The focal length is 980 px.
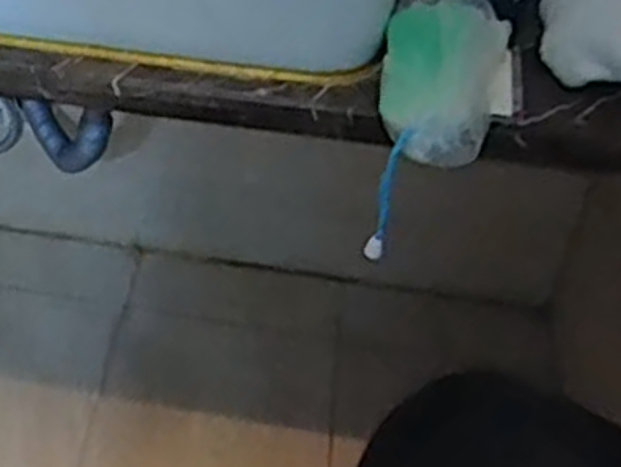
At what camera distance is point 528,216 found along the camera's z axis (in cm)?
123.3

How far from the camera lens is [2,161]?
1.34 metres

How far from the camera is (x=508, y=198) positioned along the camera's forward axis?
1.21 m

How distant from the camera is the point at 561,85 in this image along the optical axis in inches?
27.06

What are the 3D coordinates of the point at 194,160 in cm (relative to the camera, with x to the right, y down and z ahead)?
(-15.3, -9.6, 129.2)

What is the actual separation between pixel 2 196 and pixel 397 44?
2.925 feet

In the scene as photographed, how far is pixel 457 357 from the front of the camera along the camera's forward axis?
55.66 inches

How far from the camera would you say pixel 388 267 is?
54.97 inches

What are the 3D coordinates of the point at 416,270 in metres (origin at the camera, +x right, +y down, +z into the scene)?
(0.139, 0.048, 1.384)

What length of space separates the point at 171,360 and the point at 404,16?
781 millimetres

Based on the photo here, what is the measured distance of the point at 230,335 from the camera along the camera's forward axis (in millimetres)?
1376

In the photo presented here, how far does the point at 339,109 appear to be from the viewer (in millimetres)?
652

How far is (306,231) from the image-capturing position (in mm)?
1357

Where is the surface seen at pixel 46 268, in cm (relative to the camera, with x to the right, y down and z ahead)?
(-37.0, 5.2, 135.4)

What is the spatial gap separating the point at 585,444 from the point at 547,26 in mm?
325
